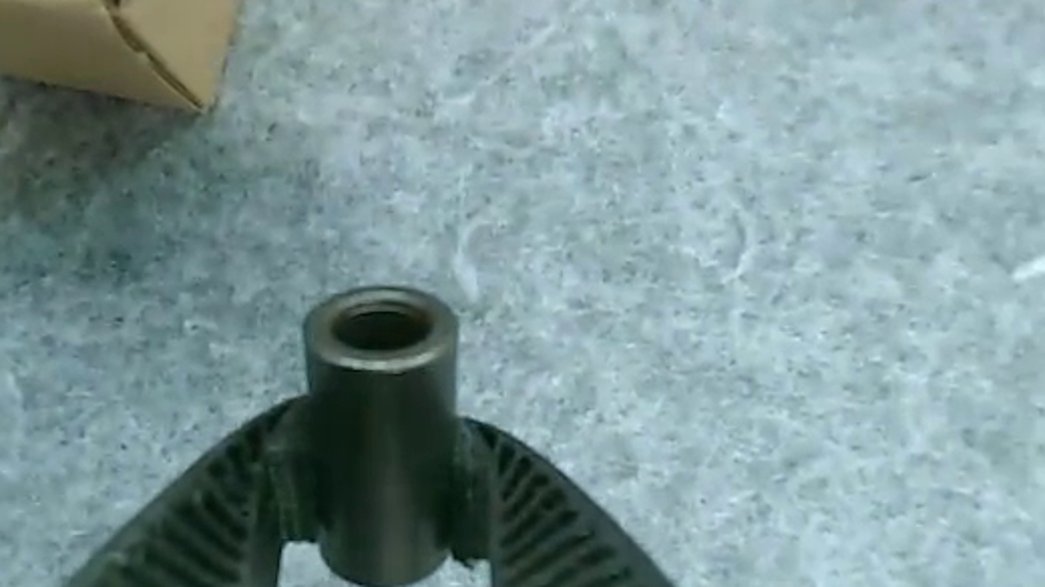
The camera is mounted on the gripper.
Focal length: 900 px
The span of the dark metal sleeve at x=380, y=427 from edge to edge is 1.9 centimeters.
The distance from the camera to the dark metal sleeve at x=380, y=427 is 10.7 centimeters.
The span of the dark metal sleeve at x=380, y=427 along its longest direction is 3.9 centimeters.
